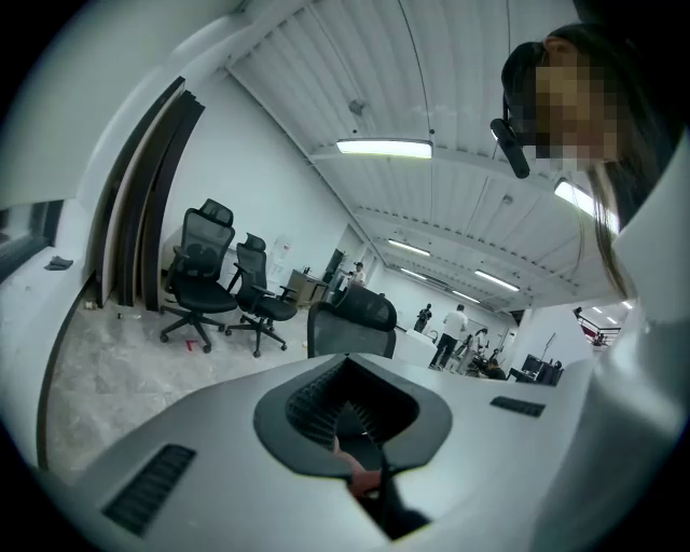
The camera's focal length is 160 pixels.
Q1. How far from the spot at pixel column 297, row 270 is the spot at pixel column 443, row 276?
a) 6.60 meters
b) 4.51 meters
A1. b) 4.51 meters

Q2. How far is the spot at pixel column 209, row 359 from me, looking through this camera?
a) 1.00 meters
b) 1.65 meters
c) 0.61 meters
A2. a) 1.00 meters

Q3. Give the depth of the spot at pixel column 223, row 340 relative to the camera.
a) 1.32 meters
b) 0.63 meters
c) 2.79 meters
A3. a) 1.32 meters

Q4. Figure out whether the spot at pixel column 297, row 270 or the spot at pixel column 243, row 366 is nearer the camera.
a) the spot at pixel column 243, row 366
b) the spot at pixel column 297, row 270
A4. a) the spot at pixel column 243, row 366

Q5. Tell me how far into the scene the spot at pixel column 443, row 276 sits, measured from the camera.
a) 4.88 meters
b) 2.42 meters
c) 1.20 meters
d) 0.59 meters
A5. a) 4.88 meters

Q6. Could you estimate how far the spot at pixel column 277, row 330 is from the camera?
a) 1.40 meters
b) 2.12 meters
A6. b) 2.12 meters

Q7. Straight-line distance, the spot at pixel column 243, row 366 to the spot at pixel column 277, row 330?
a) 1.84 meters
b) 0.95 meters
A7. b) 0.95 meters

